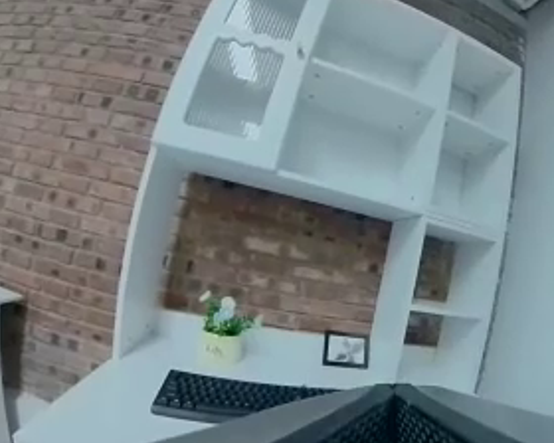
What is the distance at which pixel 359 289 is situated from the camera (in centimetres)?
102.9

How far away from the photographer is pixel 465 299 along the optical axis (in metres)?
0.844

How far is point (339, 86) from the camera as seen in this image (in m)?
0.812

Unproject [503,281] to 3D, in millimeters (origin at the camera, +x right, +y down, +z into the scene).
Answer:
(957, 267, 1017)

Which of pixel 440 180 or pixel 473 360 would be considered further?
pixel 440 180

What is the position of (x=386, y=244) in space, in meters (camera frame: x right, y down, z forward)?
(0.392, 0.083, 1.031)

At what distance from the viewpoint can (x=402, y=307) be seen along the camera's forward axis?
75.6 centimetres

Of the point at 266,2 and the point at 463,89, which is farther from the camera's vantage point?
the point at 463,89

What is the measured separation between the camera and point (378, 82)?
0.762m

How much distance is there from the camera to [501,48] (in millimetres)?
1143

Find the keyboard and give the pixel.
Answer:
(230, 396)

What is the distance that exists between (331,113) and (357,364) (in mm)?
825

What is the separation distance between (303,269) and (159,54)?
0.926m

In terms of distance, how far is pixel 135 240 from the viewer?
722 millimetres

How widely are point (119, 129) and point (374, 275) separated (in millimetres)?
997

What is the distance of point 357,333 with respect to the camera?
1.024 meters

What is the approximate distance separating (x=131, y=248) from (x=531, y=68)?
1826mm
